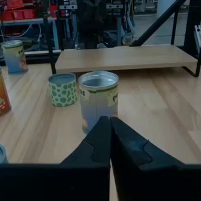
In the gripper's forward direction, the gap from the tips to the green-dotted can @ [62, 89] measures 32cm.
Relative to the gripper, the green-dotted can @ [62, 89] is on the left.
